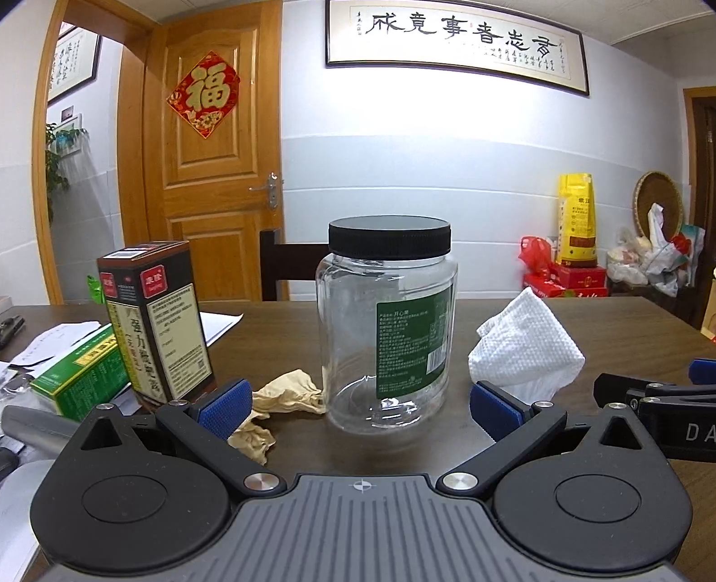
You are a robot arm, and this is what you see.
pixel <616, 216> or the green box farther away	Pixel <616, 216>
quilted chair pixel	Not in view
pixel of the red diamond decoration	<204, 94>
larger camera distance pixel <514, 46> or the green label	Pixel <514, 46>
